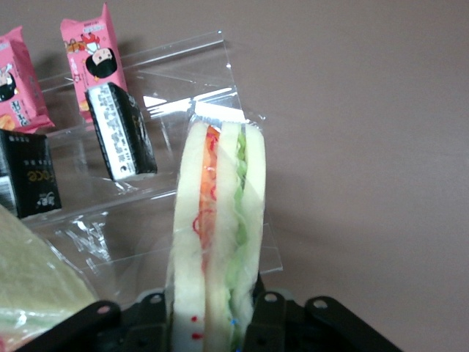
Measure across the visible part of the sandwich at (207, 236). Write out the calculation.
Actual size ~ 3.8 cm
Endpoints: (173, 233), (260, 242)
Size in the image = sqrt((260 - 173)**2 + (242 - 233)**2) = 87 px
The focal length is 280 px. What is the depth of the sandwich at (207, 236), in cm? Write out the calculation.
Distance = focal length * actual size / size in the image = 280 * 3.8 / 87 = 12.2 cm
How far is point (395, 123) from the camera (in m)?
0.34
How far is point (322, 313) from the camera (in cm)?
9.7
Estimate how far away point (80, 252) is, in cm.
36.0
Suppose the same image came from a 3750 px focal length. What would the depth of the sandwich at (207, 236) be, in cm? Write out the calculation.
Distance = focal length * actual size / size in the image = 3750 * 3.8 / 87 = 163.8 cm
